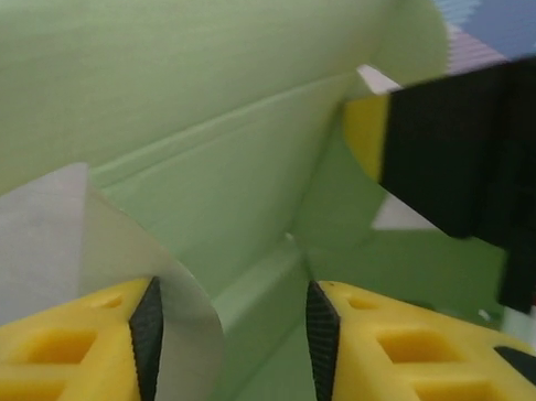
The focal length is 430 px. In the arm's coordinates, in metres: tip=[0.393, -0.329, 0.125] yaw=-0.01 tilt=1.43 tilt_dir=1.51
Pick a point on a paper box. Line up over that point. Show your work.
Paper box: pixel (163, 74)
Going straight down, the gripper lands at: (210, 347)
Offset right in the picture ≈ -0.028 m
Offset up in the picture ≈ 0.032 m
Picture right, in the arm's axes = (cos(yaw), sin(yaw)) = (cos(-0.01), sin(-0.01)) = (1.000, -0.010)
Picture up, in the arm's axes = (-sin(yaw), cos(yaw)) = (0.010, 1.000)
Move = offset right * picture right + offset up * picture up = -0.028 * (1.000, -0.010) + 0.032 * (0.010, 1.000) = (-0.028, 0.032) m
Goal = tip + move = (0.393, -0.329) + (-0.028, 0.032) = (0.365, -0.297) m
Length of the move = sqrt((-0.028)^2 + 0.032^2) = 0.043 m
Lined up before the move (within 0.02 m)? 0.043 >= 0.02, so no
